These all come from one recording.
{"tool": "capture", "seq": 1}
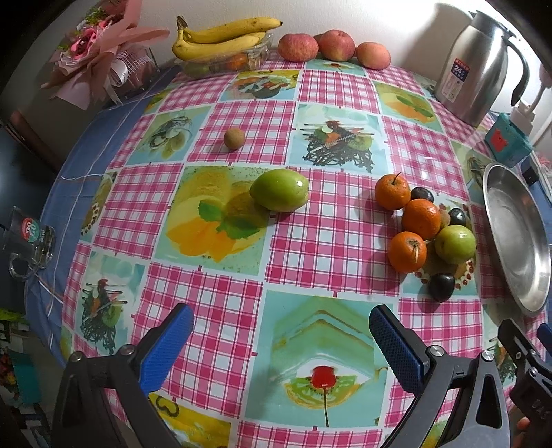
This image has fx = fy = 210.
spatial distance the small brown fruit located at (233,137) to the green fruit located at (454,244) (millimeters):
251
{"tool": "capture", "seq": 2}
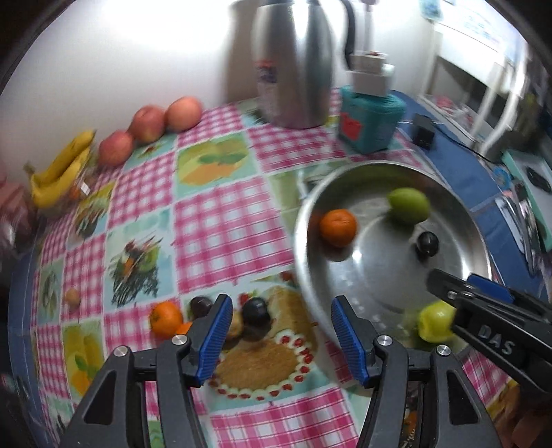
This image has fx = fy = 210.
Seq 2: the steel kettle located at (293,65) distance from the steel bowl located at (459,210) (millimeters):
290
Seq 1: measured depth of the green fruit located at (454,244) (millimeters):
145
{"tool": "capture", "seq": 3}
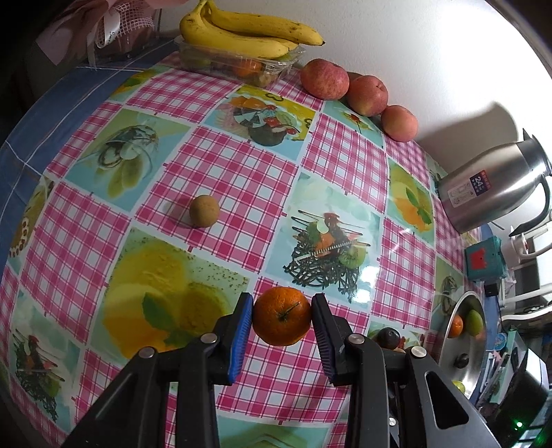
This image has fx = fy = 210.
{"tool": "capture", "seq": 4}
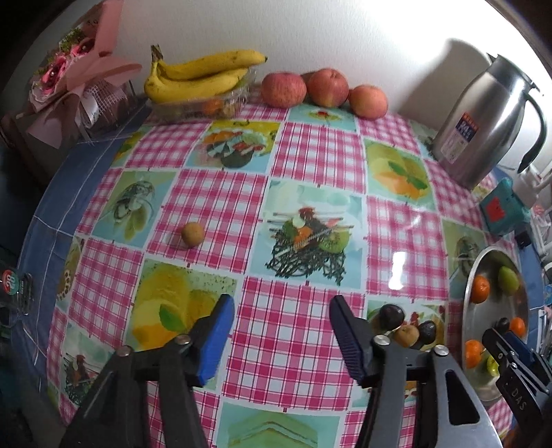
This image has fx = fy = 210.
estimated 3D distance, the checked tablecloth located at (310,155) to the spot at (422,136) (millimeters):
267
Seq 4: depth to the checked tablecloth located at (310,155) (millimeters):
267
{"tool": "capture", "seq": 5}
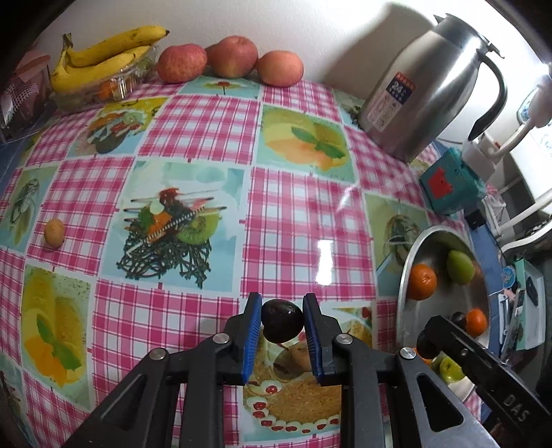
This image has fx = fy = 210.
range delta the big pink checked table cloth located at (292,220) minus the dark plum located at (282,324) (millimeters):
67
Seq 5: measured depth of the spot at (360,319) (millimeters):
169
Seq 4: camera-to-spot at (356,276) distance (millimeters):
207
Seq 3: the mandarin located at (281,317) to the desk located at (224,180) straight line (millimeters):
139
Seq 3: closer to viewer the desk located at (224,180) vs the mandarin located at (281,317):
mandarin
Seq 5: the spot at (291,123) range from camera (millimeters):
234
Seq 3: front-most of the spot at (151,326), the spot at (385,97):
spot at (151,326)
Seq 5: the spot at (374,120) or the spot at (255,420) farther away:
spot at (374,120)
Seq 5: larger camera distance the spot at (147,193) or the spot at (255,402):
spot at (147,193)
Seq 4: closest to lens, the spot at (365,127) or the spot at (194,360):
spot at (194,360)
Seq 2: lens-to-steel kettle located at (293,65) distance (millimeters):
216
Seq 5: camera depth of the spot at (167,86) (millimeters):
222
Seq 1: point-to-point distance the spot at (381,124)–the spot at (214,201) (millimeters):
240
